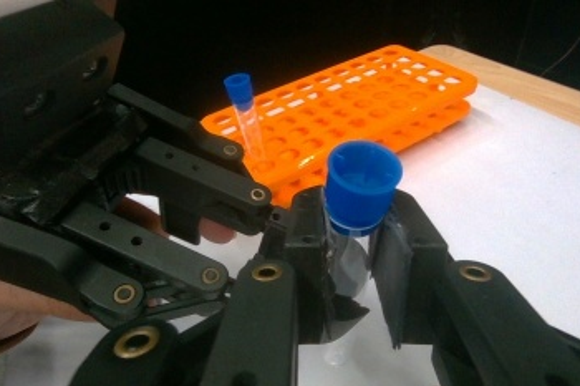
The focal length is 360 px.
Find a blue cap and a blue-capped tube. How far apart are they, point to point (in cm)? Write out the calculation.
Blue cap: pixel (365, 168), depth ≈ 7.9 cm
Blue-capped tube: pixel (237, 82), depth ≈ 22.8 cm
Difference across the image ≈ 9.0 cm
Depth difference = 22.8 - 7.9 = 14.9 cm
Straight-line distance = √(difference across the image² + depth difference²) = √(9.0² + 14.9²) = 17.4 cm
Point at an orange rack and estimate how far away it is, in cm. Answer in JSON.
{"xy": [383, 98], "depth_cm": 33.6}
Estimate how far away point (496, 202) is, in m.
0.28
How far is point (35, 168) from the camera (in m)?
0.10
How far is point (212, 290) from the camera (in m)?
0.10
